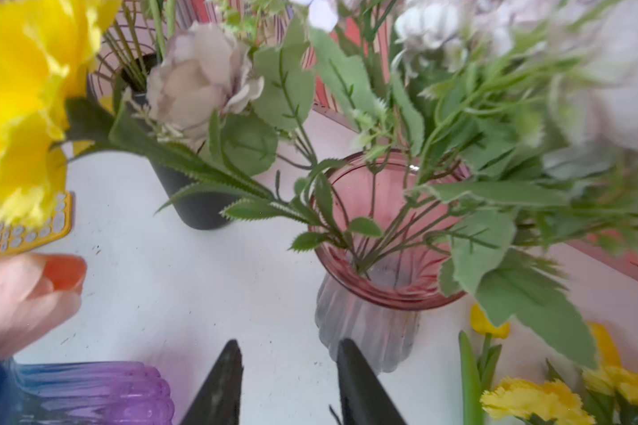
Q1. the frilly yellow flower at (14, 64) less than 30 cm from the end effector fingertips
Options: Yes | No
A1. Yes

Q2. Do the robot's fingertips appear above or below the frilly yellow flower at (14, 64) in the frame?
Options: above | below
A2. below

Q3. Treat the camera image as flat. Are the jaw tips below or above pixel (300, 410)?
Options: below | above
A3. above

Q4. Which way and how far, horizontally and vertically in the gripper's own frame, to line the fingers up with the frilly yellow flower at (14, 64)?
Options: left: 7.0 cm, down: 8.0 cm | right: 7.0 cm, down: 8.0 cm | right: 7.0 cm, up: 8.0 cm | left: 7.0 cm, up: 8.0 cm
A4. left: 7.0 cm, up: 8.0 cm

